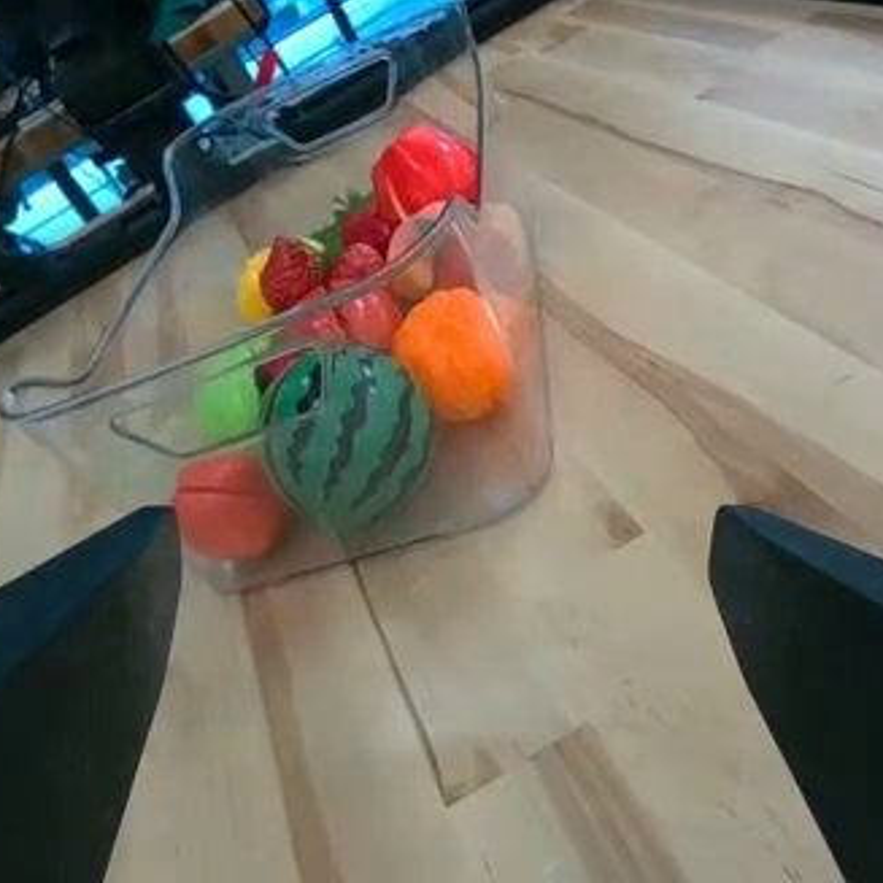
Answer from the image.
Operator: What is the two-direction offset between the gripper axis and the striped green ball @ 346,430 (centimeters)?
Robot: left 2.5 centimeters, down 5.5 centimeters
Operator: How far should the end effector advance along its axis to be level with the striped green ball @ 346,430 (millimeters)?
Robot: ~169 millimeters
